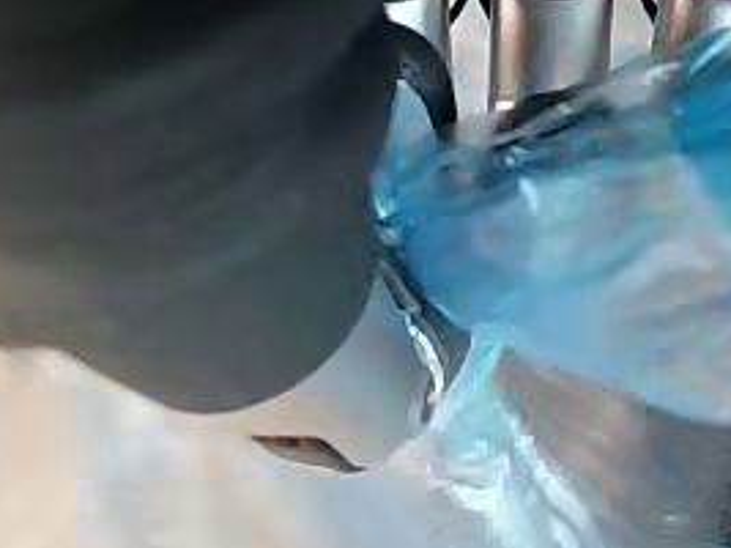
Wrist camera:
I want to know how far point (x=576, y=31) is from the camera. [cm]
12.6
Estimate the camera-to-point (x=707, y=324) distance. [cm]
10.7
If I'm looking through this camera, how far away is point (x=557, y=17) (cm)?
12.4
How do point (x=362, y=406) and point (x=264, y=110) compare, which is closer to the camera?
point (x=264, y=110)
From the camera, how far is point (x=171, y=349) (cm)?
7.8
